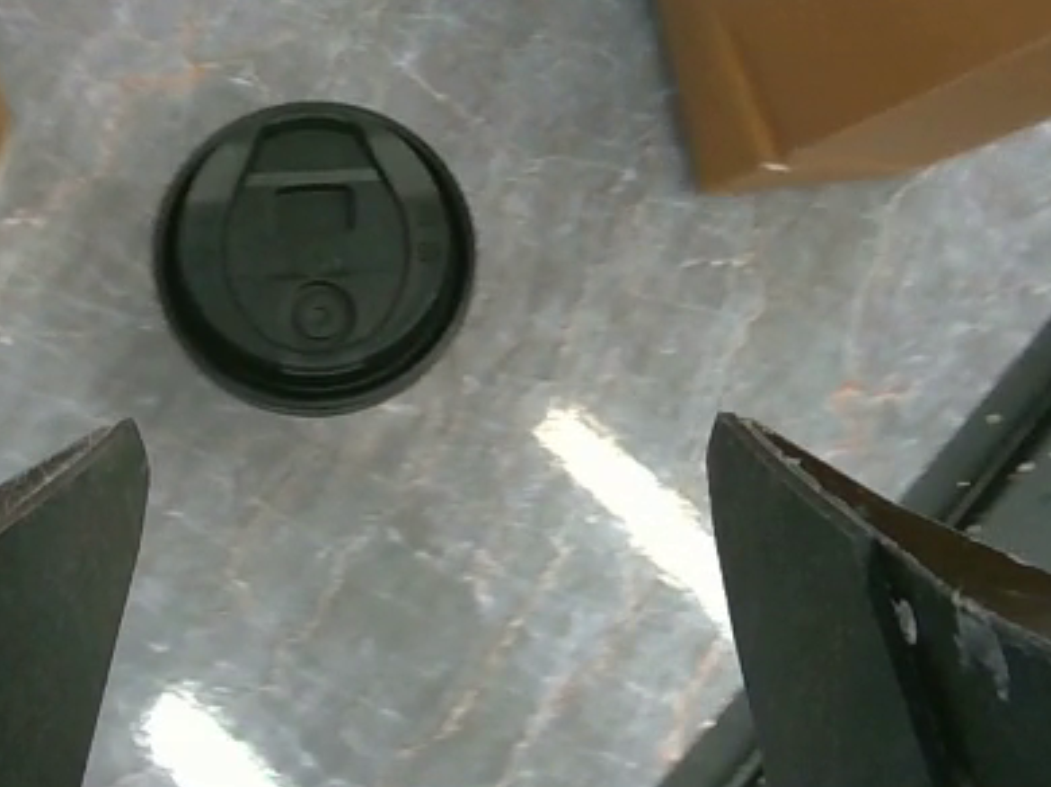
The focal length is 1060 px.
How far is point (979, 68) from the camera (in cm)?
25.7
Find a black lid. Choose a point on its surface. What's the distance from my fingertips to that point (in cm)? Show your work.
Where the fingertips would meet: at (424, 446), depth: about 14.9 cm
Black lid: at (316, 230), depth: about 28.2 cm
Forward = object depth - fingertip depth = 28.2 - 14.9 = 13.3 cm
Right of the fingertips: about -3.0 cm
Down from the fingertips: about -4.1 cm
Straight-line distance = sqrt(forward^2 + right^2 + down^2) = sqrt(13.3^2 + (-3.0)^2 + (-4.1)^2) = 14.2 cm
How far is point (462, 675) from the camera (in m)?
0.354
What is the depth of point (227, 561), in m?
0.357
